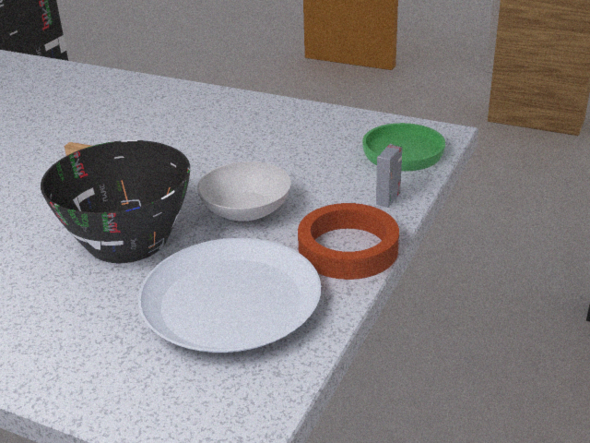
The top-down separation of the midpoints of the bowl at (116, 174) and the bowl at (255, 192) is 0.132 m.
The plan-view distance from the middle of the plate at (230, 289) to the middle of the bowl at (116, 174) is 0.162 m.
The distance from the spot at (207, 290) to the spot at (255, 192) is 0.176 m.
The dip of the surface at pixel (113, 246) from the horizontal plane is 65°.
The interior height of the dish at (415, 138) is 0.012 m.
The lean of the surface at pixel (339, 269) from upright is 0°.
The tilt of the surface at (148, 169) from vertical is 21°.
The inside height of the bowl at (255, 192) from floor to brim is 0.028 m.
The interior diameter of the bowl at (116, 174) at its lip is 0.142 m.
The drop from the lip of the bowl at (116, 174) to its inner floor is 0.077 m.
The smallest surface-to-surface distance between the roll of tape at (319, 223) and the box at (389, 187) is 0.039 m.
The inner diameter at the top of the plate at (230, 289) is 0.163 m.
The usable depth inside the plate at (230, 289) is 0.014 m.
